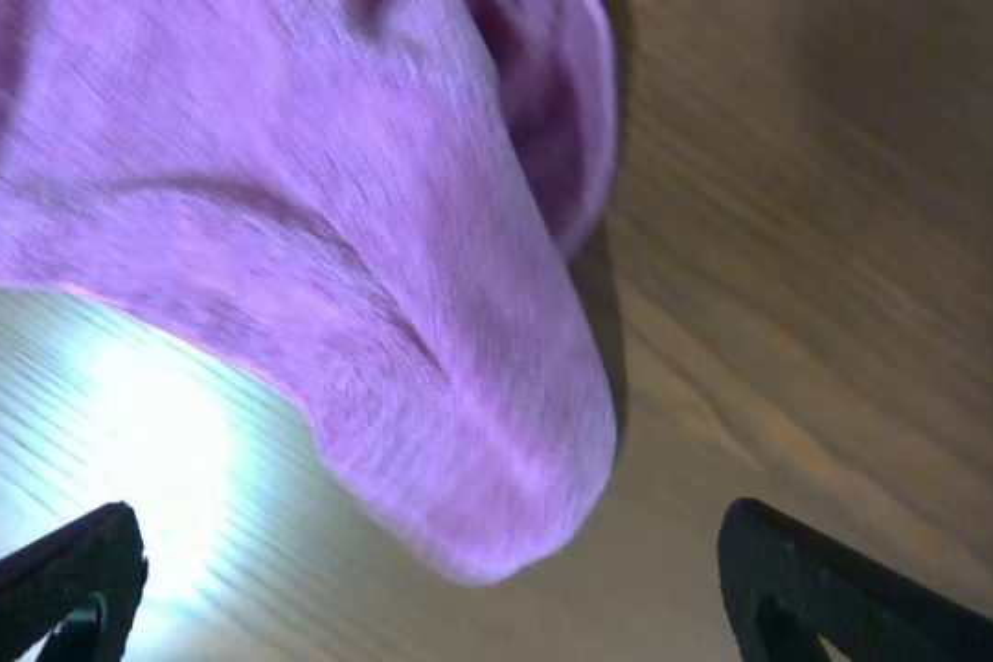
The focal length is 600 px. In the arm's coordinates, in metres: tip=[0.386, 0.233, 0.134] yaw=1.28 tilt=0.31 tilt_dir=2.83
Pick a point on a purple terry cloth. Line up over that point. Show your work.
Purple terry cloth: at (298, 173)
Where the gripper would land: (420, 382)
Gap right in the picture ≈ -0.046 m
Gap up in the picture ≈ 0.077 m
Picture right, in the arm's axes = (cos(yaw), sin(yaw)) = (cos(1.28), sin(1.28)) = (0.287, 0.958)
Picture up, in the arm's axes = (-sin(yaw), cos(yaw)) = (-0.958, 0.287)
Move = gap right · picture right + gap up · picture up = -0.046 · (0.287, 0.958) + 0.077 · (-0.958, 0.287) = (-0.087, -0.022) m
New position = tip + move = (0.386, 0.233) + (-0.087, -0.022) = (0.299, 0.211) m
Length of the move = √((-0.087)² + (-0.022)²) = 0.090 m
Lined up to begin with (within 0.02 m)? 0.090 ≥ 0.02, so no
